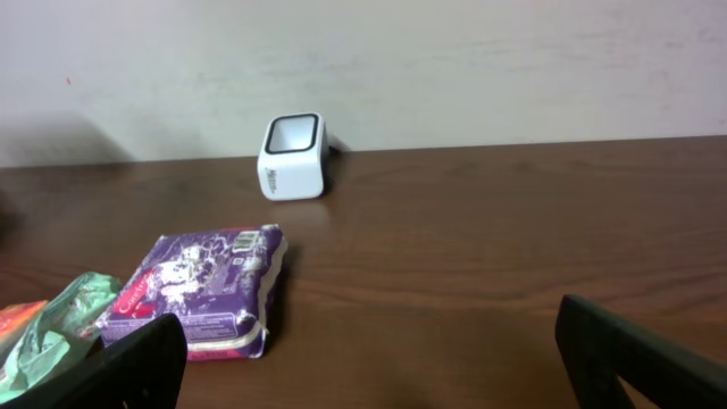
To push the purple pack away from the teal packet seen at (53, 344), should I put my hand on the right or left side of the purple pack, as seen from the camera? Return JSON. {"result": "left"}
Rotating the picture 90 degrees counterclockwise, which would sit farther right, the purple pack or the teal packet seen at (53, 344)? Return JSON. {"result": "the teal packet"}
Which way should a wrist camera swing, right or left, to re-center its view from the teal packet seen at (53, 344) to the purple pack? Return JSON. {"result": "right"}
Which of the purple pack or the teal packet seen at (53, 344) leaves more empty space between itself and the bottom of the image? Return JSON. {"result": "the purple pack"}
